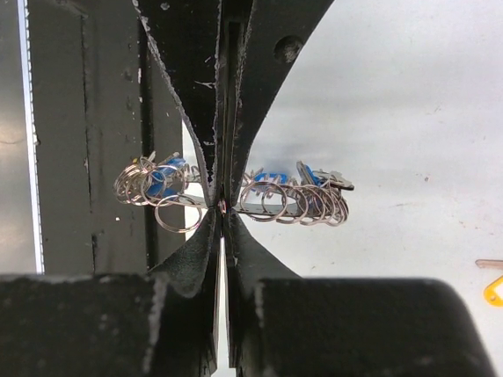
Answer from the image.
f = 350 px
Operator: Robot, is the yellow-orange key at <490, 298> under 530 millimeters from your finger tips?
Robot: Yes
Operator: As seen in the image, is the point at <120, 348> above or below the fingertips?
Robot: Below
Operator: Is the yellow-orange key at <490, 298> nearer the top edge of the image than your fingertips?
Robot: No
